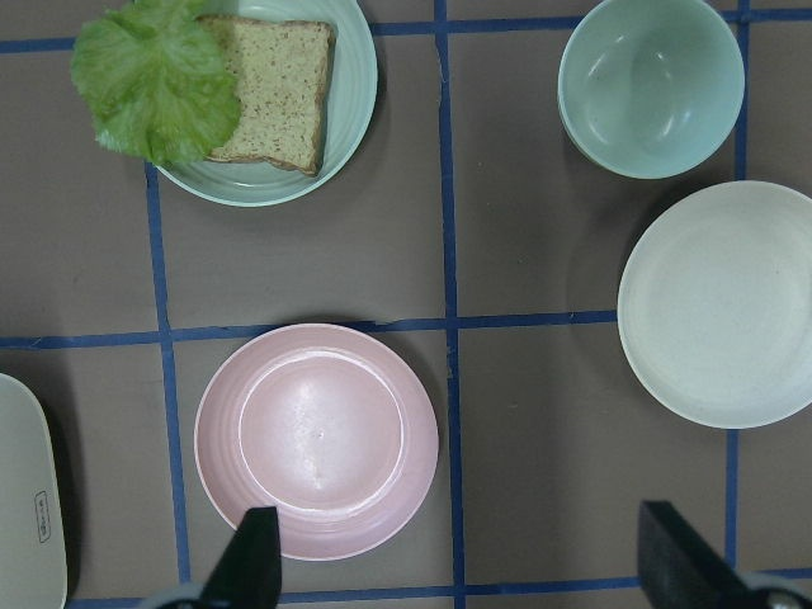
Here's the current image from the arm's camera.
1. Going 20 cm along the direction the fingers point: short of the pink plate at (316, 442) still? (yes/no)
yes
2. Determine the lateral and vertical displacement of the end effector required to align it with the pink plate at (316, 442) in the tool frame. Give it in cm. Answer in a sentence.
The sideways and vertical offset from the gripper's axis to the pink plate at (316, 442) is 9.6 cm left and 9.9 cm down.
